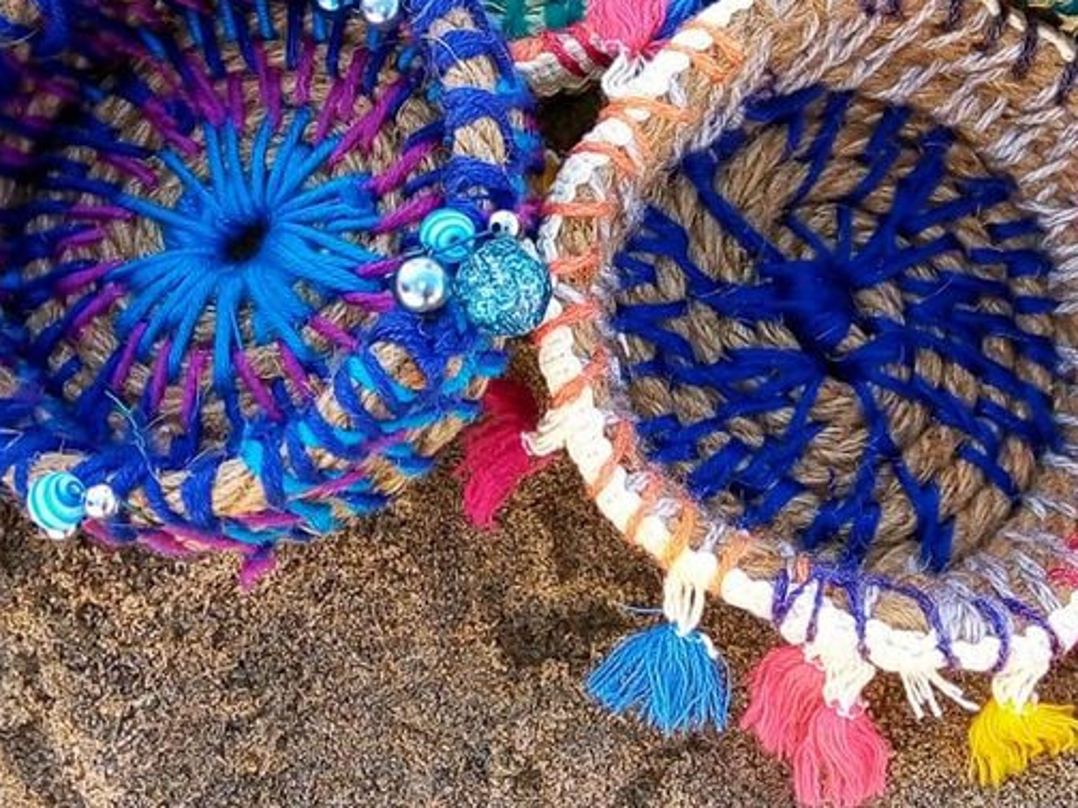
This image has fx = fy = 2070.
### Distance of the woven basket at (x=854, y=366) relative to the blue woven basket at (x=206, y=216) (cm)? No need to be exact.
14 cm.

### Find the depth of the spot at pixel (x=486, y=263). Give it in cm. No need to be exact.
37 cm.

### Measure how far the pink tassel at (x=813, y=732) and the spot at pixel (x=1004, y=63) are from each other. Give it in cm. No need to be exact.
14 cm.

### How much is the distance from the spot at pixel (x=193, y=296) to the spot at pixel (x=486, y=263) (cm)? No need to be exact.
9 cm.

